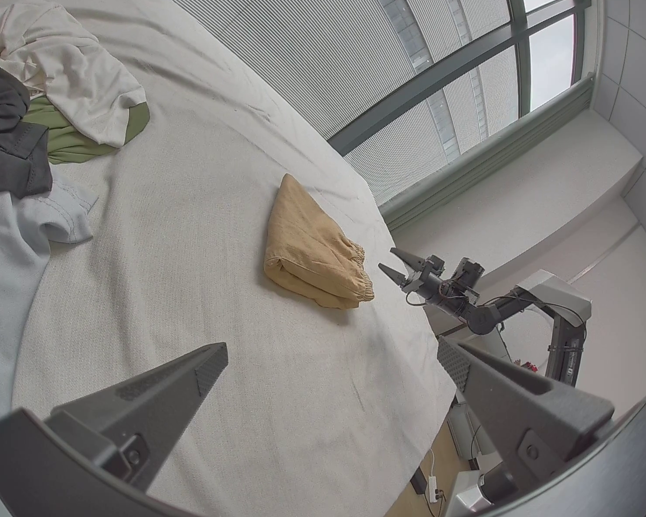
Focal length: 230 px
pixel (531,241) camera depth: 1449 millimeters.
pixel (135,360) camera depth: 152 millimeters.
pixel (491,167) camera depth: 1600 millimeters.
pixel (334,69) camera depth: 981 millimeters.
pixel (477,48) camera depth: 858 millimeters.
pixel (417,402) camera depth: 531 millimeters.
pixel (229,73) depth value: 547 millimeters.
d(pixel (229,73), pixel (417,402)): 1117 millimeters.
